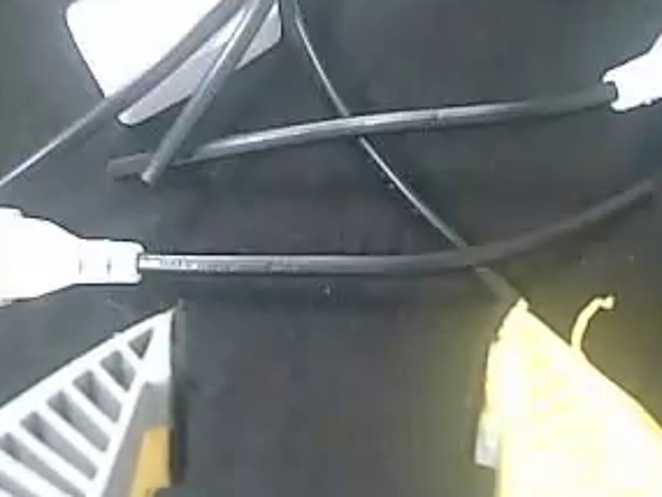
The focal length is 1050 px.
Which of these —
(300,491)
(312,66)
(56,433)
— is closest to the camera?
(56,433)

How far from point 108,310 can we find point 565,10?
0.14 metres

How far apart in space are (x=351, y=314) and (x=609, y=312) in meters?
0.06

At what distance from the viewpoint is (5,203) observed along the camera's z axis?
0.27 metres

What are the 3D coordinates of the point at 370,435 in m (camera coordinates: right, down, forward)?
(0.009, 0.043, 0.248)

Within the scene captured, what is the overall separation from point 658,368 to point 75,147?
15.3cm

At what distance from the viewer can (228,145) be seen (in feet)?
0.87

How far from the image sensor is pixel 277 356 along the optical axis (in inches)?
10.00

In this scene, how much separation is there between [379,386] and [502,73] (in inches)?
3.37

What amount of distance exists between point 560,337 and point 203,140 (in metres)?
0.10

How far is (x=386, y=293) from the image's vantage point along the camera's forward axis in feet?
0.84

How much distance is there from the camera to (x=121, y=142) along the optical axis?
0.891 feet

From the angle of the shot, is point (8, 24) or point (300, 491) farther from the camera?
point (8, 24)

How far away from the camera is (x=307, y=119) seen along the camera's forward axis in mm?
269

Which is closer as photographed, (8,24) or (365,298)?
(365,298)

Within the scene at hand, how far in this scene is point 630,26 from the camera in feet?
0.89

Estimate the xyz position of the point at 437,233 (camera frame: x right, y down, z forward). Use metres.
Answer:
(0.026, -0.004, 0.259)

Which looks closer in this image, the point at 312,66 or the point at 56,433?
the point at 56,433

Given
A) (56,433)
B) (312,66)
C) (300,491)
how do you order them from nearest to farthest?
(56,433), (300,491), (312,66)

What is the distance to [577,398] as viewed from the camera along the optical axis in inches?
4.45

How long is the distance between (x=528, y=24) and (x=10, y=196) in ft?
0.46

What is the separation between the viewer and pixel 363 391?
250 millimetres

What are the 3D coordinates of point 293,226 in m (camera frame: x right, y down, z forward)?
(-0.009, -0.005, 0.262)
